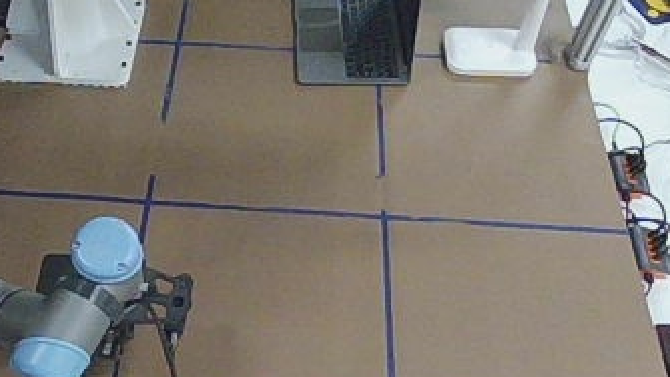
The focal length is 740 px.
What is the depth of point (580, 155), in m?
1.31
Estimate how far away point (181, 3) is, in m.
1.56
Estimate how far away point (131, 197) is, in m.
1.26
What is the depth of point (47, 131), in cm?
134.9
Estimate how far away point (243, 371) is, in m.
1.08
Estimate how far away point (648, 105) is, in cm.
152.6
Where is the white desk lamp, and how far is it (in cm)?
(512, 51), 144.0 cm
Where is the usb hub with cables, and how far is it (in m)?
(628, 163), 1.390 m
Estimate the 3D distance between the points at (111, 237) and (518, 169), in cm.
80.3
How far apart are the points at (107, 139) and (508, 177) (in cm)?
71.3
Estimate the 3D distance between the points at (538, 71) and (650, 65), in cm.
34.9
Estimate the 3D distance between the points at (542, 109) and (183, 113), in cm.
67.0
